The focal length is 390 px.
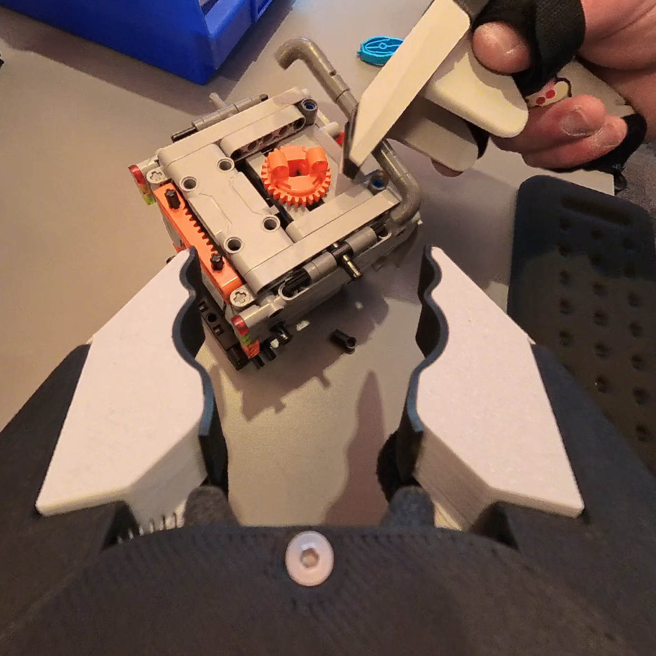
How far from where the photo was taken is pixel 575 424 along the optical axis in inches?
2.93

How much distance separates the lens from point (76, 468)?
65 mm

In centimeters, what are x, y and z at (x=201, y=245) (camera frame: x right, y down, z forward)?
(-4.9, -3.3, 14.6)

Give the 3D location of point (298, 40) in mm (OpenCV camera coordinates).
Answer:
(-12, -112, 139)

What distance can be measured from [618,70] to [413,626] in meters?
0.236

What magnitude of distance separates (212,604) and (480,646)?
0.030 metres

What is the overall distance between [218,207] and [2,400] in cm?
16.8

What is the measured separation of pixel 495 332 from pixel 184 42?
11.24 inches

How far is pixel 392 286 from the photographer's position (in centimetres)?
26.2

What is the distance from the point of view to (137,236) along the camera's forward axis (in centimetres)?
24.3

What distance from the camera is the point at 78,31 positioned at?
27.4 cm

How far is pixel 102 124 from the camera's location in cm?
26.2

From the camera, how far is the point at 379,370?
0.245 m

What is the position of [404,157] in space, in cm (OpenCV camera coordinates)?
(5.9, -13.5, 29.4)

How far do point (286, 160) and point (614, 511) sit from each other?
0.144 m

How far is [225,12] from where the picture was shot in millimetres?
242

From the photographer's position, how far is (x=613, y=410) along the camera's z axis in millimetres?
240

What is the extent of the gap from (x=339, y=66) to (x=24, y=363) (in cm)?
31.9
